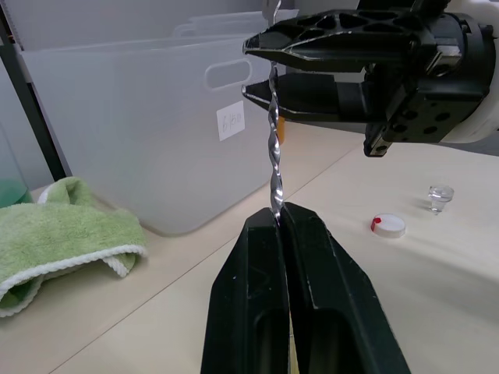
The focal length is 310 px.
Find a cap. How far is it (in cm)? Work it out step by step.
Pixel: (387, 225)
Endpoints: (371, 222), (404, 229)
Span in the image = √((404 − 371)² + (229 − 222)²) = 34 px
Actual span ≈ 3.9 cm
Depth = focal length × actual span ÷ span in the image = 310 × 3.9 ÷ 34 = 35.6 cm
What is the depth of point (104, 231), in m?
0.337
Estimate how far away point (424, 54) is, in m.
0.120
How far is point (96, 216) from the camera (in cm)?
34.5
